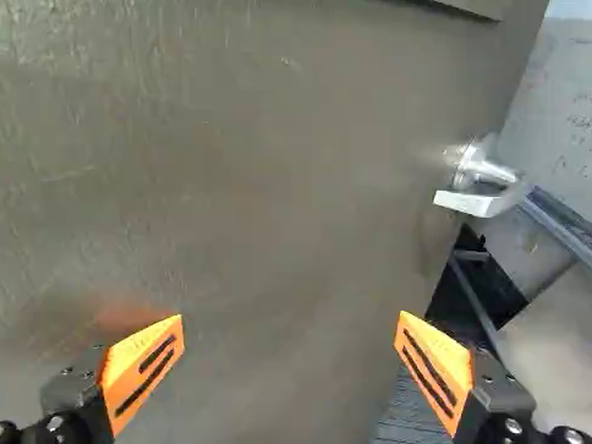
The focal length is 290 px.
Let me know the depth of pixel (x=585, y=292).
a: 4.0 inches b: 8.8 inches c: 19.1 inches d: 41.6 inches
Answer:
d
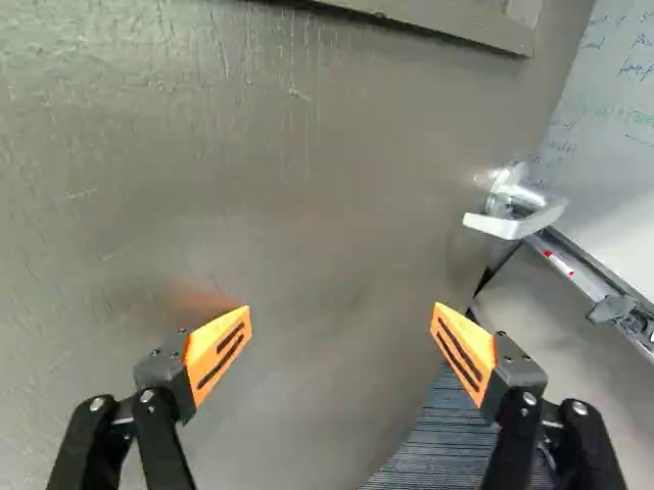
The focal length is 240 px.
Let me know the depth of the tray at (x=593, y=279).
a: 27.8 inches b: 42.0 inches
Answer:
a
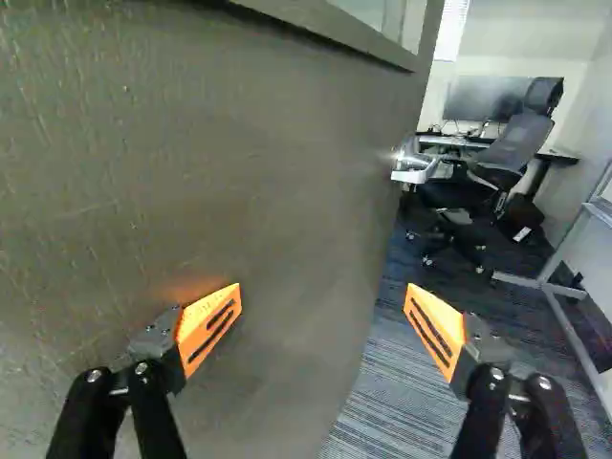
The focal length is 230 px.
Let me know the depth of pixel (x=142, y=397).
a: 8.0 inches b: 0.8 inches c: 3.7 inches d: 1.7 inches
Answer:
c
